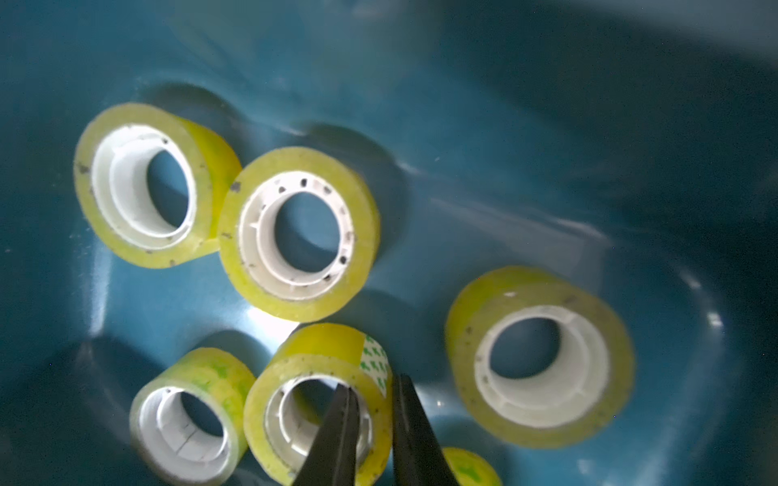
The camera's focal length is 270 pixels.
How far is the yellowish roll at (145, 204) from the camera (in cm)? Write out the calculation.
True span ≈ 4.7 cm
Opposite edges: (129, 261), (171, 114)
Apparent span = √((171 - 129)² + (261 - 114)²) = 153 px
Depth = focal length · true span / apparent span = 270 · 4.7 / 153 = 8.3 cm
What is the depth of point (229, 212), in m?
0.083
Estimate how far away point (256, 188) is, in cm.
8.1
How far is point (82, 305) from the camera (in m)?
0.108
